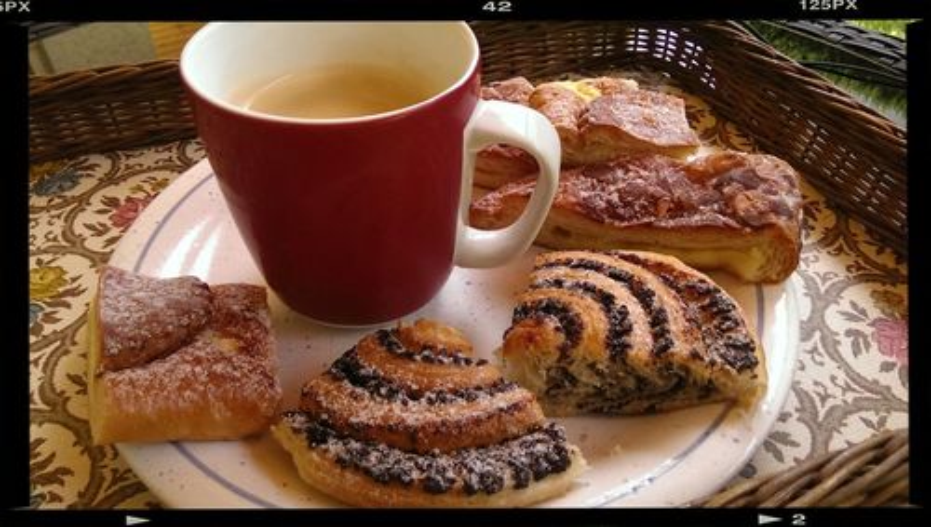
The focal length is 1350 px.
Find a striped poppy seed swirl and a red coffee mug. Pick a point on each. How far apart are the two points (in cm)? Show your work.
Striped poppy seed swirl: pixel (440, 466), depth: about 37.9 cm
Red coffee mug: pixel (364, 168), depth: about 39.1 cm
Gap in the image plane: about 8.7 cm
Depth gap = 39.1 - 37.9 = 1.2 cm
Distance = sqrt(gap in the image plane^2 + depth gap^2) = sqrt(8.7^2 + 1.2^2) = 8.8 cm
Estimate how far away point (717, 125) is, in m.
0.55
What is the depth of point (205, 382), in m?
0.40
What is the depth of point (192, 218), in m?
0.47
